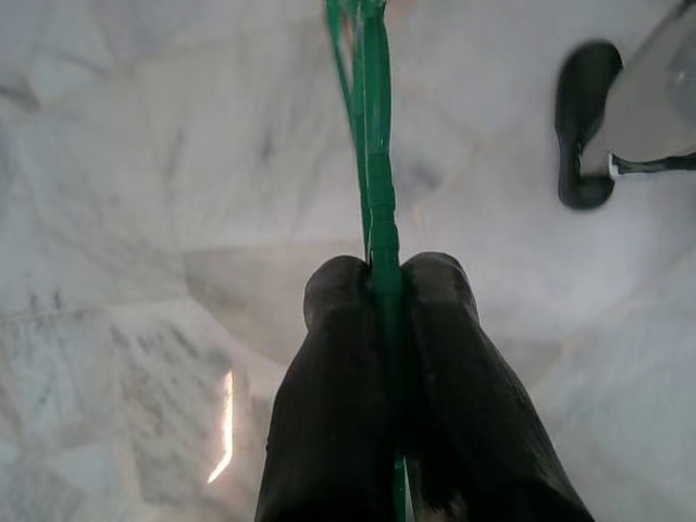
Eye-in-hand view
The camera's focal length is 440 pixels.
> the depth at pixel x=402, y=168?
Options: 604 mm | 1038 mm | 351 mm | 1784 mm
604 mm
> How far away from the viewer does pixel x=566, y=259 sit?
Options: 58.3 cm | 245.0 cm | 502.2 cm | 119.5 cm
58.3 cm
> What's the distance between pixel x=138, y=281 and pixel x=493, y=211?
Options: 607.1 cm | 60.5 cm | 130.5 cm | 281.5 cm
60.5 cm
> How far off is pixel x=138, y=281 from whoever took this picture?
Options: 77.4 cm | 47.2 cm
77.4 cm
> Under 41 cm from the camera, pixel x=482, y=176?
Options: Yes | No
No
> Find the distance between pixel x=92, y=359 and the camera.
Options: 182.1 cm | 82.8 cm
82.8 cm
